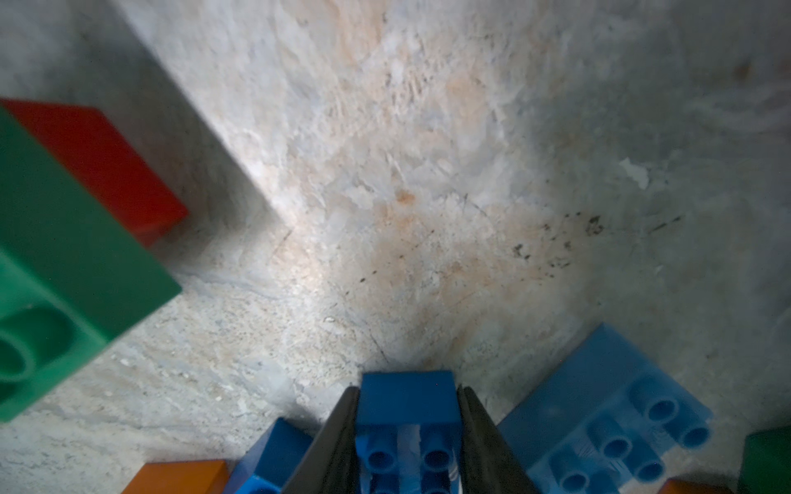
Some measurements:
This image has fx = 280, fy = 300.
- Tell me how to nudge the arm so it's aiming right at the red brick at (106, 171). Round it. Reply in plain English.
- Correction is 7 centimeters to the left and 7 centimeters up.
- Give me the depth of the red brick at (106, 171). Round it. Reply in plain English.
- It's 7 centimeters away.
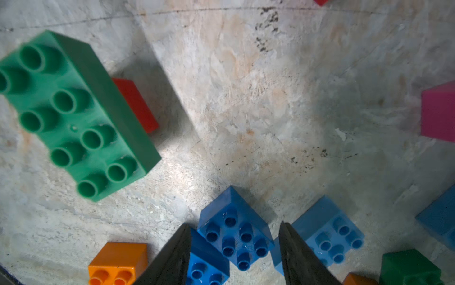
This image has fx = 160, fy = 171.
- Tell me how to nudge the arm so it's aiming right at the light blue square at (327, 232). Round it. Reply in plain English.
- Correction is 7 centimeters to the right and 2 centimeters down.
- Give me the depth of the light blue square at (327, 232). Round it. Reply in plain English.
- It's 12 centimeters away.
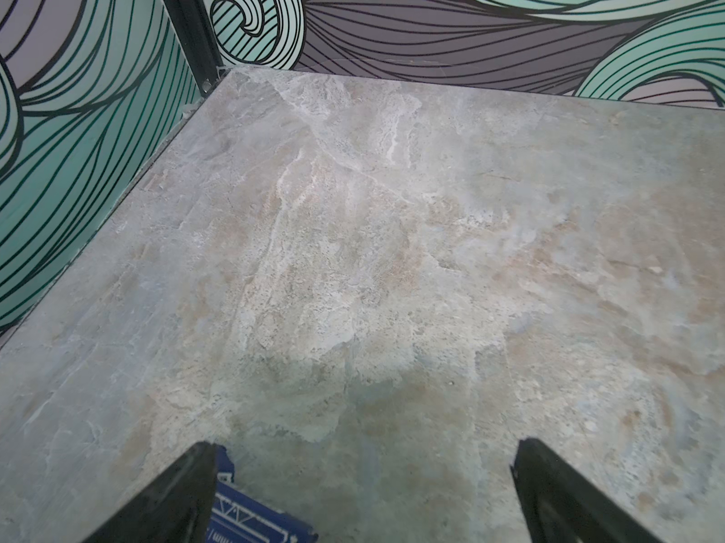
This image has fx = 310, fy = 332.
- Tell me how to nudge the arm so it's aiming right at the flat dark blue card box at (256, 516). Round it. Reply in plain English.
- Correction is 4 centimeters to the left and 5 centimeters down.
- Give me the depth of the flat dark blue card box at (256, 516). Round it. Reply in plain English.
- It's 12 centimeters away.
